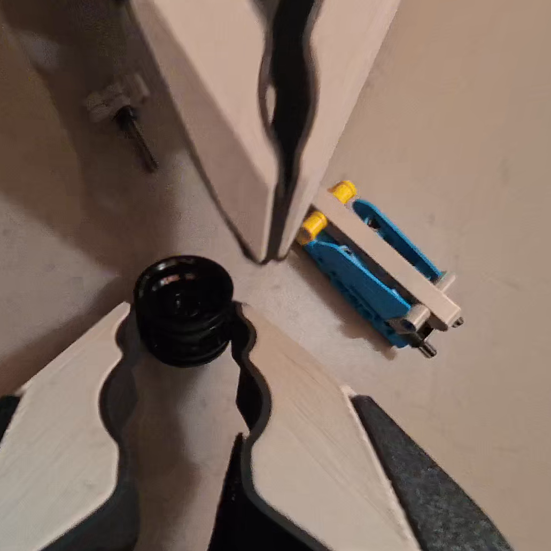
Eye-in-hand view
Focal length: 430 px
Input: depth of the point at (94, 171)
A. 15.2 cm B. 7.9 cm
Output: A
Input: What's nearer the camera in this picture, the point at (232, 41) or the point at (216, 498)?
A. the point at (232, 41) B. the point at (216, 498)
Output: A
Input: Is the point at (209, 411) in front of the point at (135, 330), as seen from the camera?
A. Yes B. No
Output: B
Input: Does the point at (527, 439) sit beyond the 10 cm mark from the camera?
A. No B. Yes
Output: B
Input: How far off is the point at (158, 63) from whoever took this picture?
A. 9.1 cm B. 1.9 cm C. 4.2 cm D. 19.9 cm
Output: A
